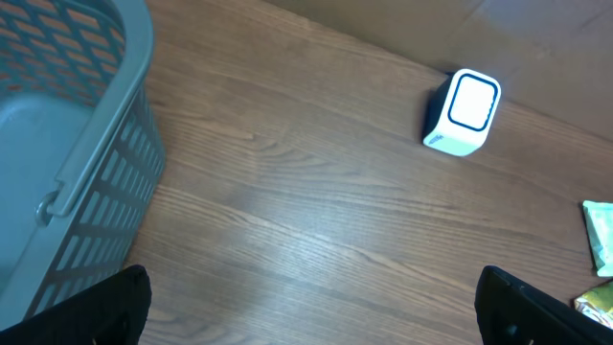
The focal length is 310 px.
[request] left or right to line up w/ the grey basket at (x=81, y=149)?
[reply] Left.
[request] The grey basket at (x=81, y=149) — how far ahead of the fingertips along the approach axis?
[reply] 11.0 cm.
